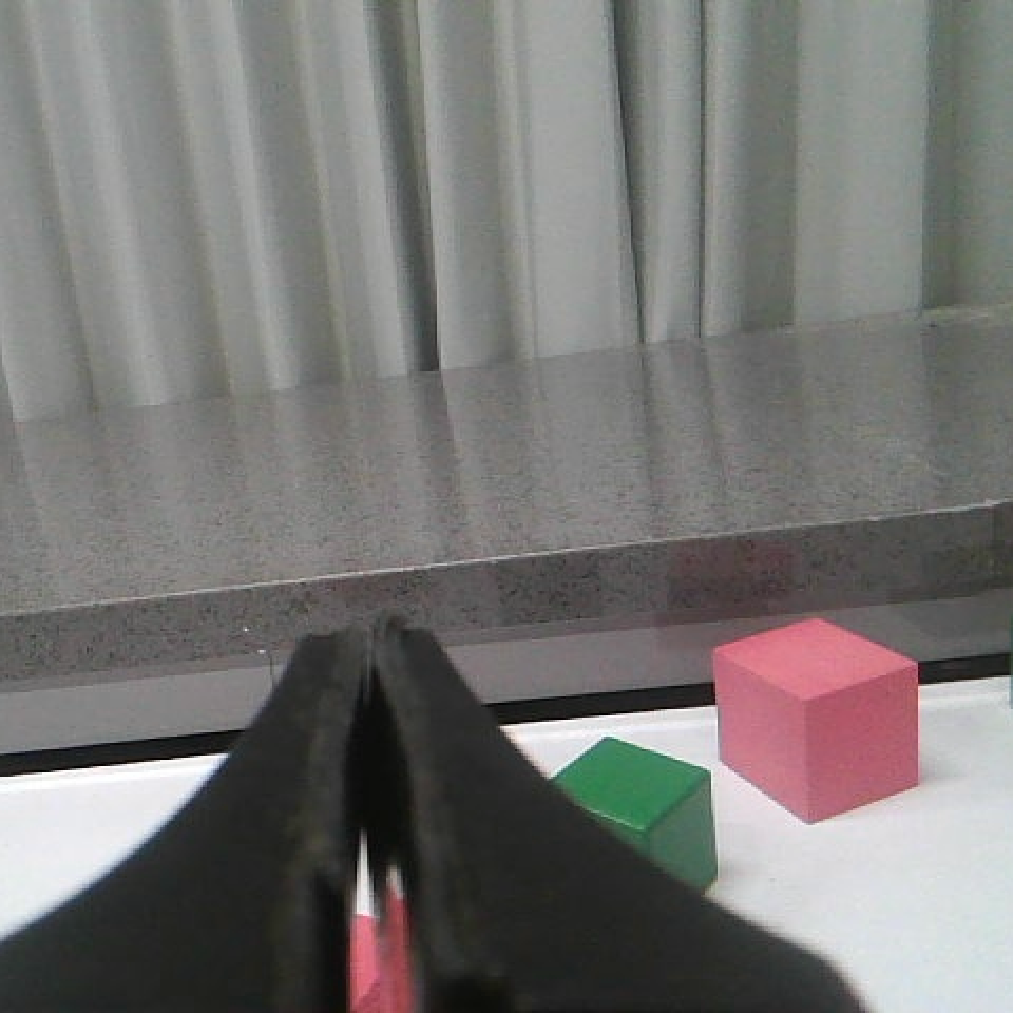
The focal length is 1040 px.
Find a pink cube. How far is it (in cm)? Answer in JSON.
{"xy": [813, 716], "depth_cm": 43.8}
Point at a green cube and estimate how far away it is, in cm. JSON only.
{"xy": [642, 803], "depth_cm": 40.1}
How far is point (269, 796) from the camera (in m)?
0.078
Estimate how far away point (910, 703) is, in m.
0.453
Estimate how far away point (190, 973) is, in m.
0.054
